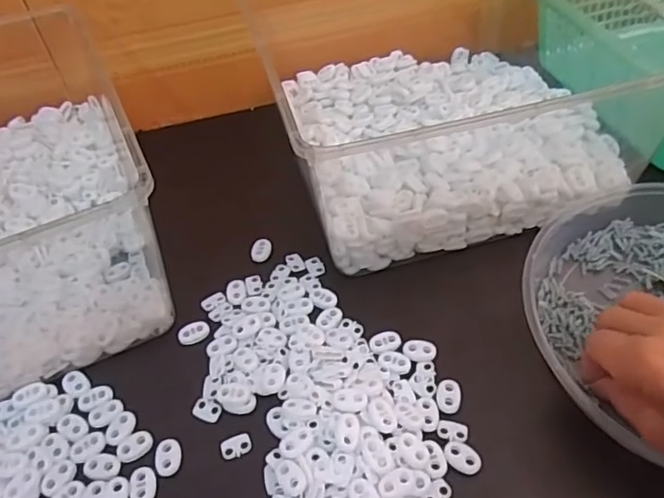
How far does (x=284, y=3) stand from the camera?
58.9 centimetres

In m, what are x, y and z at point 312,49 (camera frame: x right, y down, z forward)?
(-0.022, -0.227, 0.626)

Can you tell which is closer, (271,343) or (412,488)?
(412,488)

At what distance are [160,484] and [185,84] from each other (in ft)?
1.332

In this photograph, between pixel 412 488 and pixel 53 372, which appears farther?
pixel 53 372

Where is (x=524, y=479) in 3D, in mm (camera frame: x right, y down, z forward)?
(112, 135, 320)

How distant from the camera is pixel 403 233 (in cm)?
41.2

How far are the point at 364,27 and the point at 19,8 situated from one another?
0.348 metres

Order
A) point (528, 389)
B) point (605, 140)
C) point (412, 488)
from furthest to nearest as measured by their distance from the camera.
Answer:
point (605, 140), point (528, 389), point (412, 488)

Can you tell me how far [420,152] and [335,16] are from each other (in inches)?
9.96

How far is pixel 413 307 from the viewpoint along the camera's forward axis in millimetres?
411

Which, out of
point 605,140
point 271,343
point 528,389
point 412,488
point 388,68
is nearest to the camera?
point 412,488

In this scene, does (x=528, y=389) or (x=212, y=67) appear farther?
(x=212, y=67)

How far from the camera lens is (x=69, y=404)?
0.375m

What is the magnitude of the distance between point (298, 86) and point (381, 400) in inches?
13.73

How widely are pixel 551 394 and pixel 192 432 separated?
0.759 ft

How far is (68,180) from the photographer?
47.7 cm

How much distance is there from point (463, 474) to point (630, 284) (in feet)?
0.656

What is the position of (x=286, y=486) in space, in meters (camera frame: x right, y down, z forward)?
(-0.027, 0.139, 0.323)

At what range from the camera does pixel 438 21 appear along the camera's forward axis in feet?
2.087

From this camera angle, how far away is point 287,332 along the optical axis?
1.318ft

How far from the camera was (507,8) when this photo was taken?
60.9cm

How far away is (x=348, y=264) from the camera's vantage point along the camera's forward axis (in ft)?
1.438
